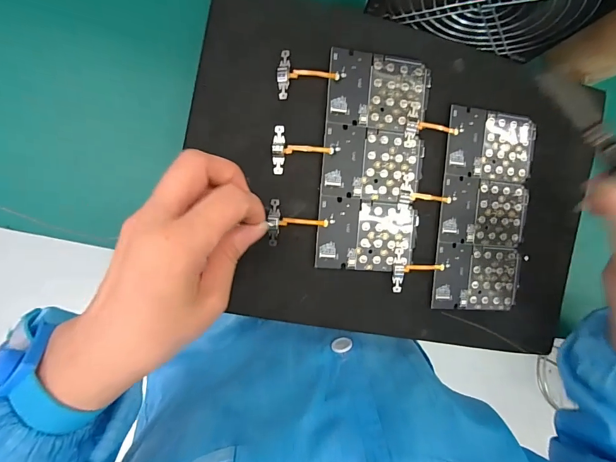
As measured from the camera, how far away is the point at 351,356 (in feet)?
1.083

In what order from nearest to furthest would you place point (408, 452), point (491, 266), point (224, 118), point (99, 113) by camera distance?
point (408, 452)
point (224, 118)
point (491, 266)
point (99, 113)

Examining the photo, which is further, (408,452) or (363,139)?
(363,139)

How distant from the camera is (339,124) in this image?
0.273 metres

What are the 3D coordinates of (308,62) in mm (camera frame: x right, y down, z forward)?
(1, -126, 269)

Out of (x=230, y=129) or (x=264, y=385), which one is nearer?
(x=230, y=129)

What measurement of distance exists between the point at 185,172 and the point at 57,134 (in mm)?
447

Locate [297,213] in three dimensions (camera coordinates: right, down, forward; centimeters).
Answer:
(-0.7, -1.3, 27.8)

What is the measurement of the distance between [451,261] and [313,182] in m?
0.132

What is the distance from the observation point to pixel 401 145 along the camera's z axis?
0.277m

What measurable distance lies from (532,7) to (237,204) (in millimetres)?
234

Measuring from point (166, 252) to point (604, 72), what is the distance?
14.76 inches

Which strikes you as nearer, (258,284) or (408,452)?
(408,452)

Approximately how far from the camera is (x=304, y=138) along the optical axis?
0.897 ft

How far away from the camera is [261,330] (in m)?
0.388

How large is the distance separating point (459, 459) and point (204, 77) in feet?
1.039

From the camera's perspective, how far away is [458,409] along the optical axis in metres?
0.273

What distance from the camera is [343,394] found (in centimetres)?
28.1

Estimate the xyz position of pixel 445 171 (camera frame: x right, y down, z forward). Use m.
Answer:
(0.113, -0.048, 0.283)

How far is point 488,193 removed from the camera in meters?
0.288

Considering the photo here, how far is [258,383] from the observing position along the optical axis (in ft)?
1.002

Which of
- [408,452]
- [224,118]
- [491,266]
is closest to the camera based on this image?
[408,452]

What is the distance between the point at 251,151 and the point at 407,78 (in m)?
0.134
